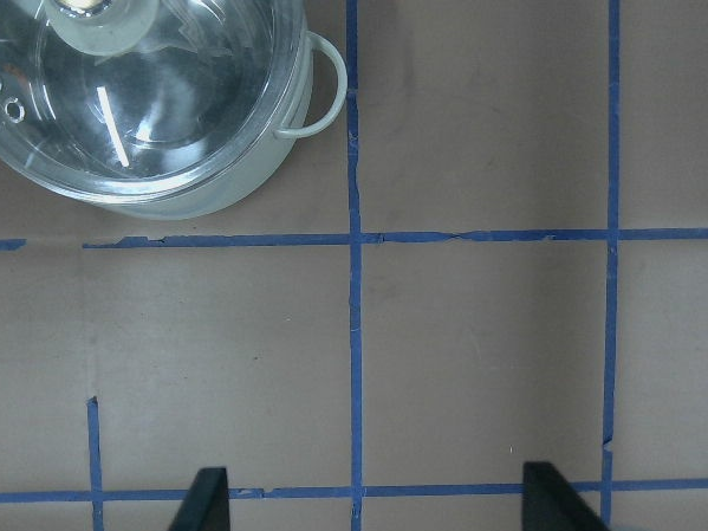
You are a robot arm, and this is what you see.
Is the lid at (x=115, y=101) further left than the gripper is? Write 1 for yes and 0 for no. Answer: 1
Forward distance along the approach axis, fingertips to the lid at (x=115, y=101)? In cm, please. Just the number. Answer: 27.7
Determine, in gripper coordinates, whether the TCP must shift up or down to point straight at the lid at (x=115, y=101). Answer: up
